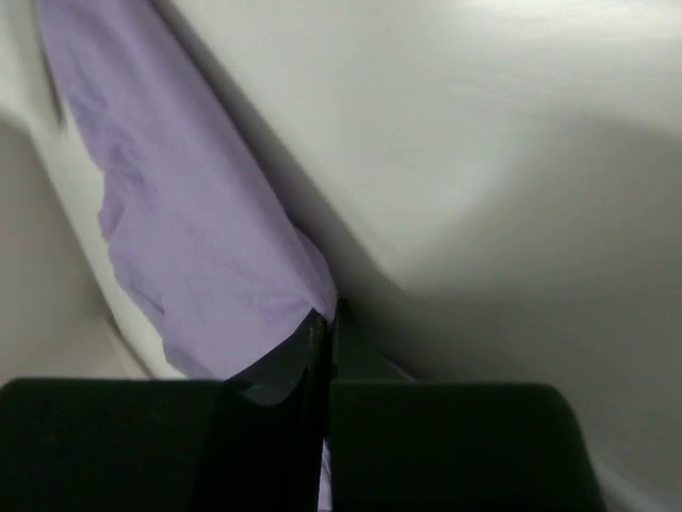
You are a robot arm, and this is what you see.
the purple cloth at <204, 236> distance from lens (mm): 178
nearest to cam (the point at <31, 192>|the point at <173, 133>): point at <173, 133>
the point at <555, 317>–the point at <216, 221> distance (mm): 125
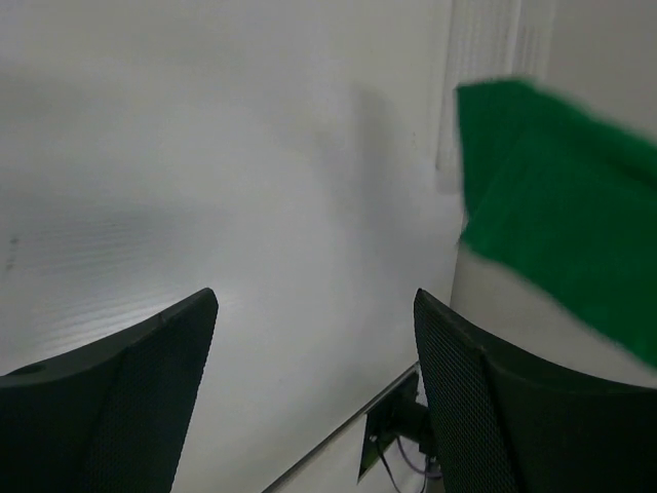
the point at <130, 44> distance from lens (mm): 238
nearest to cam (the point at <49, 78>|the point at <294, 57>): point at <49, 78>
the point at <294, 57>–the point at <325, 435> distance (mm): 454
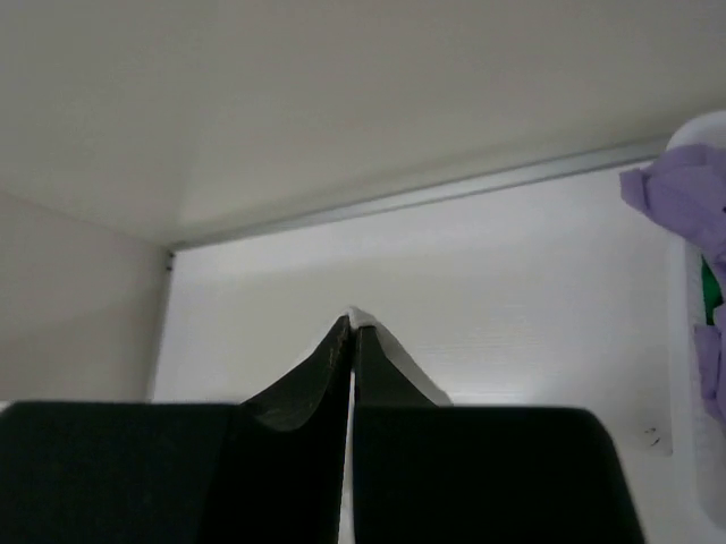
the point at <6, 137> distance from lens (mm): 569
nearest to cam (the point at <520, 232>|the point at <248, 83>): point at <248, 83>
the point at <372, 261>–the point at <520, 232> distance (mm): 227
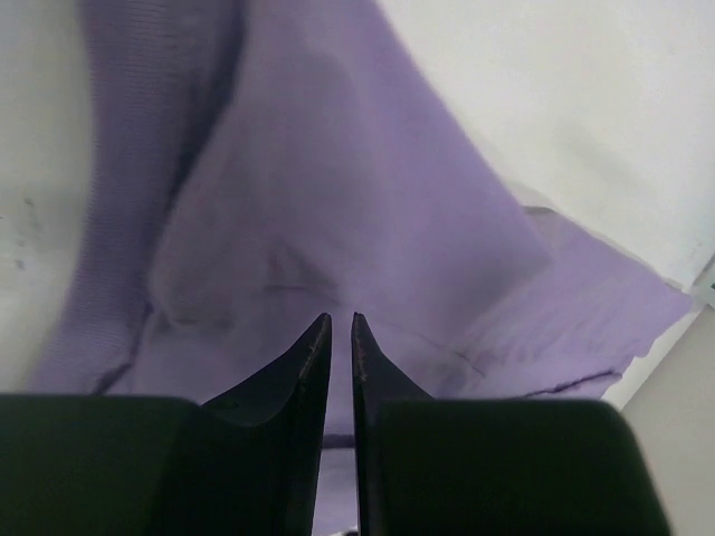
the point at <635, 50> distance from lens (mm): 213
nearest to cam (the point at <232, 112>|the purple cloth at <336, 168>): point at <232, 112>
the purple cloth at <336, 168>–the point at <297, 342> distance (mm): 59
